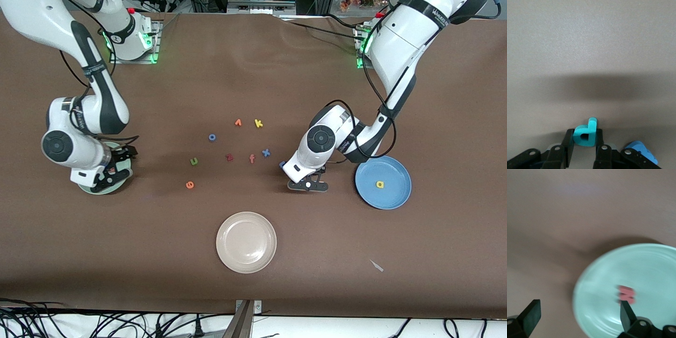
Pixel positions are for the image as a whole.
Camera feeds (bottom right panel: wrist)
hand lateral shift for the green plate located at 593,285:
0.6 inches right
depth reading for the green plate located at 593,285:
8.3 inches
